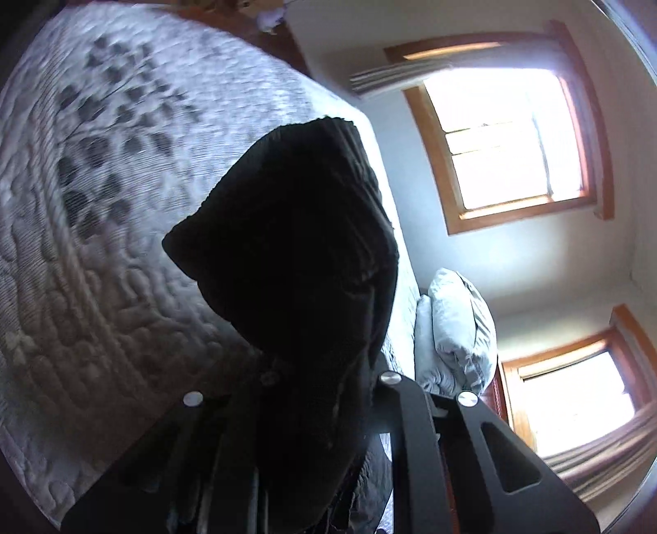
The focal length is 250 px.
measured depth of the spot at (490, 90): 135 cm
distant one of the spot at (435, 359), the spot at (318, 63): The spot at (318, 63)
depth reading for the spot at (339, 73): 149 cm
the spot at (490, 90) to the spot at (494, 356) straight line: 205 cm
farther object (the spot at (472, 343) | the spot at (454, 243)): The spot at (454, 243)
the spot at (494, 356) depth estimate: 122 cm
